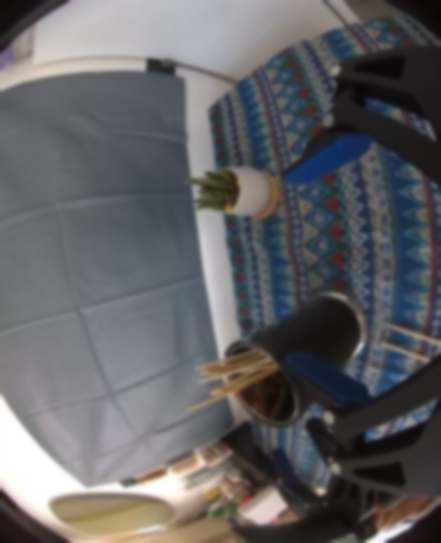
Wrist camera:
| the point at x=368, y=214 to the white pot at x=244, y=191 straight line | 16.5 centimeters |
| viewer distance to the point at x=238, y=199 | 27.2 centimeters |
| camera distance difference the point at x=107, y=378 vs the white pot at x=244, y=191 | 9.5 centimeters |
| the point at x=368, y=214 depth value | 20.1 centimeters |
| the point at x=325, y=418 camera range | 6.3 centimeters |
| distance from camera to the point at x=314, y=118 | 21.4 centimeters |
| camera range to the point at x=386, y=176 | 16.8 centimeters |
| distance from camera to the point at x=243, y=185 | 26.5 centimeters |
